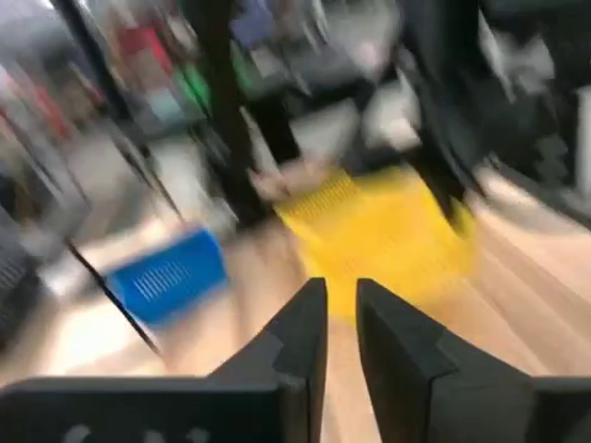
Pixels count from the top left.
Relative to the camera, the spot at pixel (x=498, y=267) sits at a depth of 41.5 centimetres.
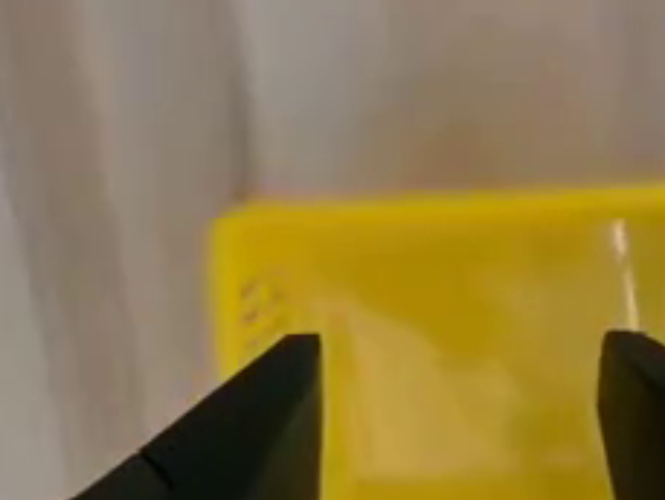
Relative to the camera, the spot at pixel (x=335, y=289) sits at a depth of 26.5 centimetres.
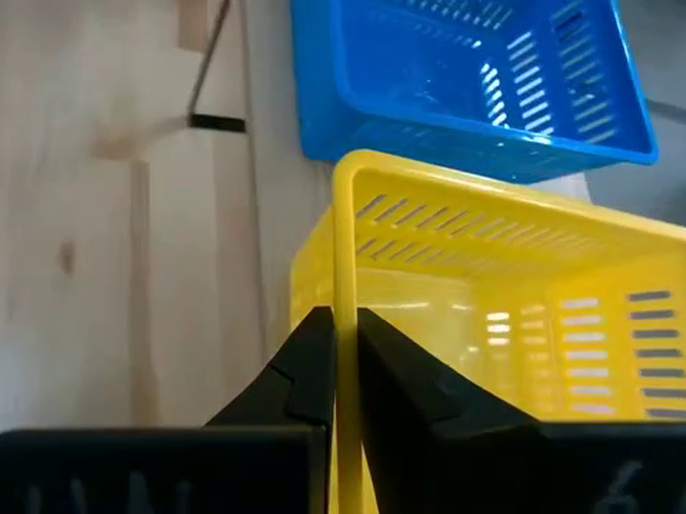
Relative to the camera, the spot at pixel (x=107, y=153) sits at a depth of 30.0 centimetres.
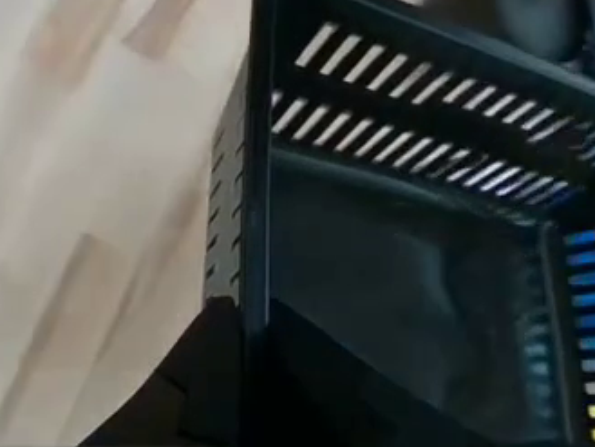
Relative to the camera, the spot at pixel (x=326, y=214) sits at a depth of 18.0 centimetres.
